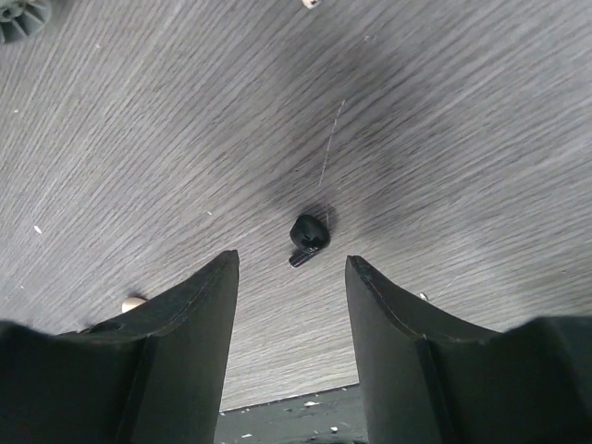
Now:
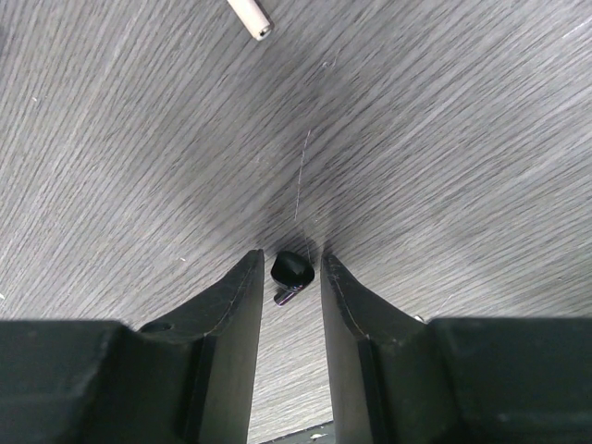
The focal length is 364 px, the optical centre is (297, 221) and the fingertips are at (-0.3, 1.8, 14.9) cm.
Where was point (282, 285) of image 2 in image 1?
[301, 246]
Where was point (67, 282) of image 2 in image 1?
[100, 224]
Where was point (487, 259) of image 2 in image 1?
[495, 244]
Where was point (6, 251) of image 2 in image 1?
[49, 188]
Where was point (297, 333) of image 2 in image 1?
[306, 298]
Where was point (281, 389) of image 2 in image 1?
[283, 353]
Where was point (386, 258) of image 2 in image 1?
[399, 232]
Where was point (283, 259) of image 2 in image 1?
[303, 222]
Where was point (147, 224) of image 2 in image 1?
[181, 175]
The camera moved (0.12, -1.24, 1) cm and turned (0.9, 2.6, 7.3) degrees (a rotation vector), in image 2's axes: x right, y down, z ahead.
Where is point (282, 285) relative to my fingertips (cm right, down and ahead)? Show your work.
Same point in image 1: (301, 246)
Lens distortion: small
Without the rotation = (301, 246) rotated by (-0.9, -2.6, -7.3) degrees = (288, 252)
Disparity in y = 252 − 285 = -33 px
Pixels from centre = 252 − 221 = 31 px
Depth = (focal length × move down − pixels from centre × move ahead) / disparity = (364 × (-1.24) − 31 × 1) / (-33) = (-451.36 − 31) / (-33) = -482.36 / (-33) = 14.6 cm
Right of the camera = (x − centre x) × depth / focal length = (282 − 297) × 14.6 / 364 = -0.6 cm
Down from the camera = (y − centre y) × depth / focal length = (285 − 221) × 14.6 / 364 = 2.6 cm
Offset = (right, down, depth) − fingertips = (-0.6, 2.6, 14.6) − (-0.3, 1.8, 14.9) = (-0.3, 0.8, -0.3) cm
Is that point where the fingertips would close? yes
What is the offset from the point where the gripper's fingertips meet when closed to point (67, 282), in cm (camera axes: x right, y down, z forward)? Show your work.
Same point in image 1: (100, 224)
Lens distortion: small
Without the rotation = (100, 224) rotated by (-0.9, -2.6, -7.3) degrees = (80, 257)
Disparity in y = 257 − 282 = -25 px
Pixels from centre = 257 − 221 = 36 px
Depth = (focal length × move down − pixels from centre × move ahead) / disparity = (364 × (-1.24) − 36 × 1) / (-25) = (-451.36 − 36) / (-25) = -487.36 / (-25) = 19.5 cm
Right of the camera ≈ -12.5 cm
Down from the camera ≈ 3.3 cm
Offset = (right, down, depth) − fingertips = (-12.5, 3.3, 19.5) − (-0.3, 1.8, 14.9) = (-12.2, 1.5, 4.6) cm
Is that point where the fingertips would close? no
